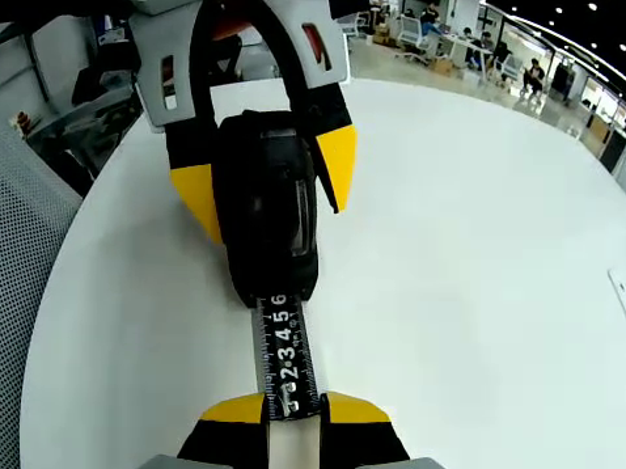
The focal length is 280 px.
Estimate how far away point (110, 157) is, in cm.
26.4
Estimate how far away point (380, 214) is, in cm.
20.1
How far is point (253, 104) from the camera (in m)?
0.369
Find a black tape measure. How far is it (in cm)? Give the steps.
Pixel: (284, 346)
Edge pixels: (262, 361), (309, 353)
Apparent span = sqrt((309 - 262)^2 + (361 - 353)^2) = 48 px
Real span ≈ 2.3 cm
Depth = focal length * real span / apparent span = 280 * 2.3 / 48 = 13.4 cm
